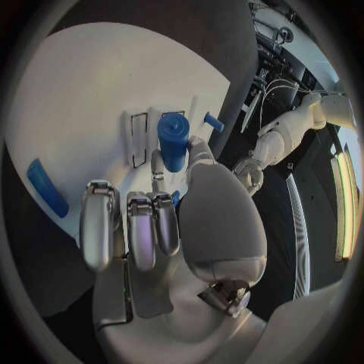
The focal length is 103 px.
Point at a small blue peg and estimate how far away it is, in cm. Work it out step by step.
Location: (214, 121)
Opposite edges: (205, 116), (223, 129)
Size in the image = √((223 − 205)² + (129 − 116)²) = 22 px
Actual size ≈ 4.3 cm
Depth = focal length × actual size / size in the image = 103 × 4.3 / 22 = 20.1 cm
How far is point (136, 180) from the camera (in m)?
0.14
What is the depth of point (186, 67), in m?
0.10
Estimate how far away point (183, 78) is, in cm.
10.6
